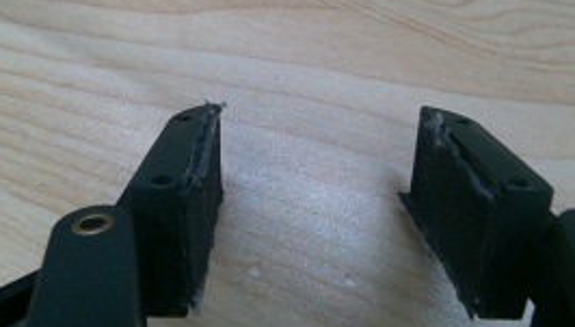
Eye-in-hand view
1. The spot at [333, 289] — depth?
roughly 103 millimeters
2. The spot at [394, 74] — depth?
roughly 127 millimeters
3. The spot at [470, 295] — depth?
roughly 79 millimeters
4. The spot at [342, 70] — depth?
roughly 127 millimeters
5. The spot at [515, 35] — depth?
roughly 134 millimeters
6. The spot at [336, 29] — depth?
roughly 134 millimeters
